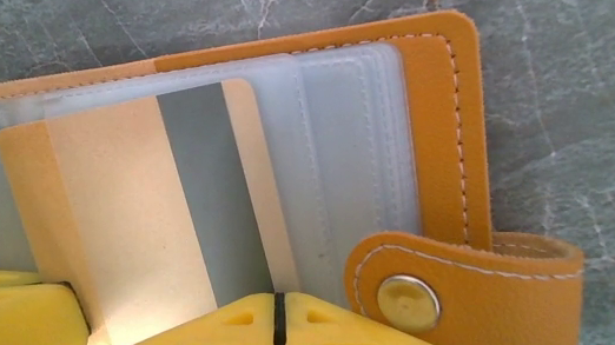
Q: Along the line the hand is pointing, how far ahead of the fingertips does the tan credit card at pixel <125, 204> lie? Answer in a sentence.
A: Ignoring sideways offset, the tan credit card at pixel <125, 204> is ahead of the fingertips along the tool axis by 0.8cm.
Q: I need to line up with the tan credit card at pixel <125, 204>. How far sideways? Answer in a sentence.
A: I need to move sideways to line up with the tan credit card at pixel <125, 204>, and the move is 3.1cm to the left.
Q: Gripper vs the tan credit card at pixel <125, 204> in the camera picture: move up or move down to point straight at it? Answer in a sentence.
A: To aim directly at the tan credit card at pixel <125, 204>, the end effector must shift, in its own camera frame, up.
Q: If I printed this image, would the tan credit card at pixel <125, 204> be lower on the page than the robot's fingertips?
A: No.
